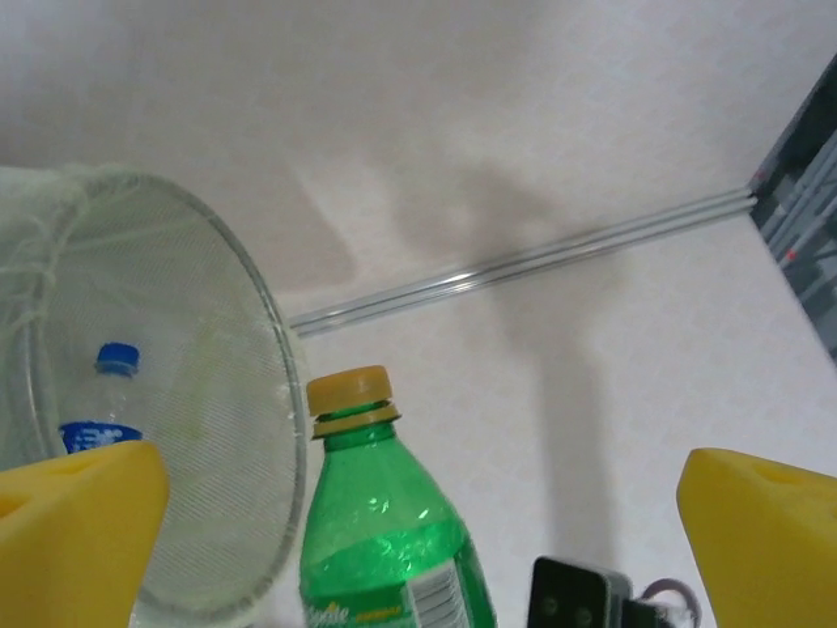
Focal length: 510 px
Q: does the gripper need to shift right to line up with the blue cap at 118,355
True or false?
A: false
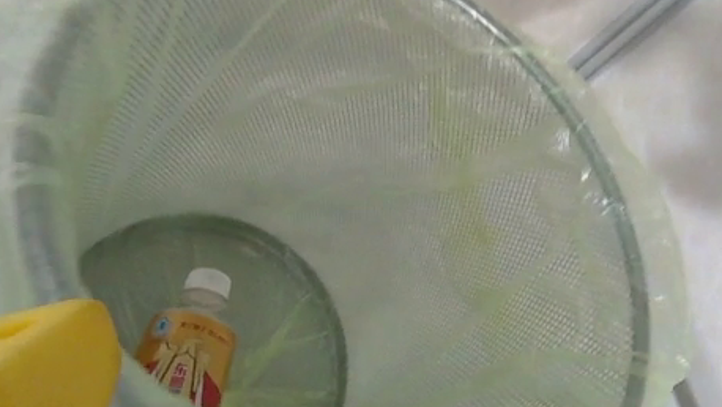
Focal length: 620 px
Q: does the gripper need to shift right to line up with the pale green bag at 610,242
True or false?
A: true
